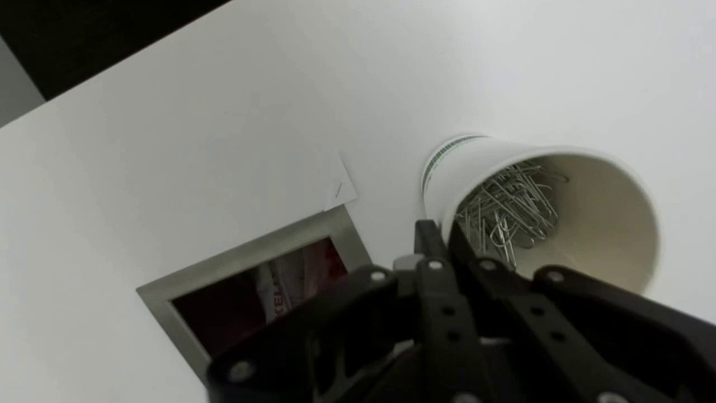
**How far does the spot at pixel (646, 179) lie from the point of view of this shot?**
26.5 cm

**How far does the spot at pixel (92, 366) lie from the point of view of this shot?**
31.9 cm

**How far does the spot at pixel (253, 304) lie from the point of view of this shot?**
31.3 cm

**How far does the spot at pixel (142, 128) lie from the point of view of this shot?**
26.2 cm

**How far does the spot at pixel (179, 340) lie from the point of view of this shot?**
31.1 cm

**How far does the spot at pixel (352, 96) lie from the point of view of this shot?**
25.2 cm

